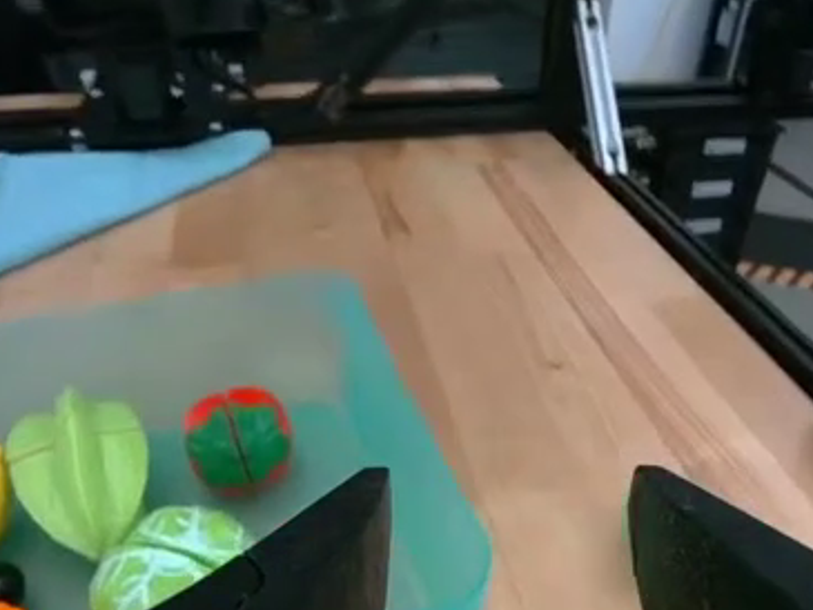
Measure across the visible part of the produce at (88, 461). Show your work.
Physical size ≈ 5.4 cm
Opposite edges: (32, 518), (135, 415)
Apparent size = √((135 - 32)² + (518 - 415)²) = 146 px
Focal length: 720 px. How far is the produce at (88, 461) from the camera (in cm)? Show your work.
Depth = focal length · physical size / apparent size = 720 · 5.4 / 146 = 26.6 cm
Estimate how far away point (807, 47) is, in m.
0.690
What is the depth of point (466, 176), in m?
0.586
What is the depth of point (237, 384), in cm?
34.0
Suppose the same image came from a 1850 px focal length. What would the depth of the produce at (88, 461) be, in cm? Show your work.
Depth = focal length · physical size / apparent size = 1850 · 5.4 / 146 = 68.4 cm
